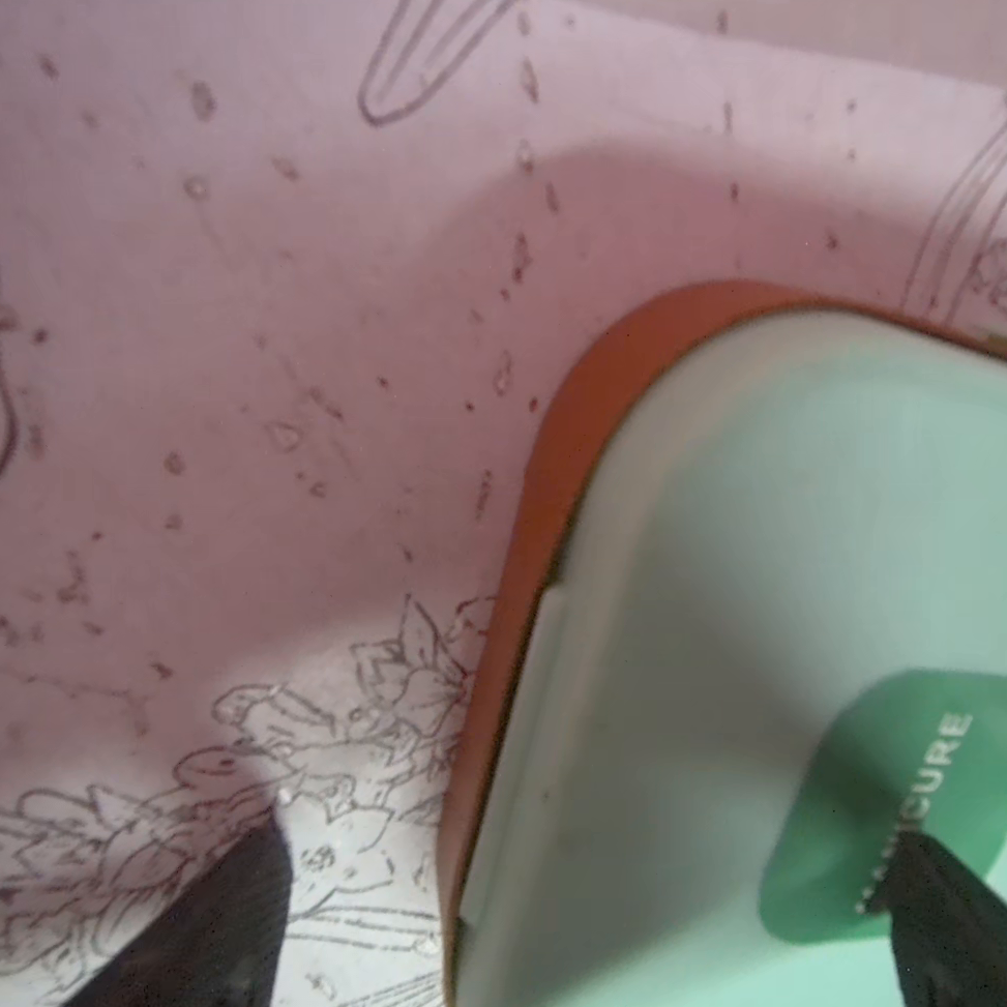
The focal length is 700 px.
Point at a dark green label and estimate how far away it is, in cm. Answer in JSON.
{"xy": [866, 763], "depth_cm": 8.4}
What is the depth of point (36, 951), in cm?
9.1
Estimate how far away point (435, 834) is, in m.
0.10
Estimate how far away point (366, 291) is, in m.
0.08
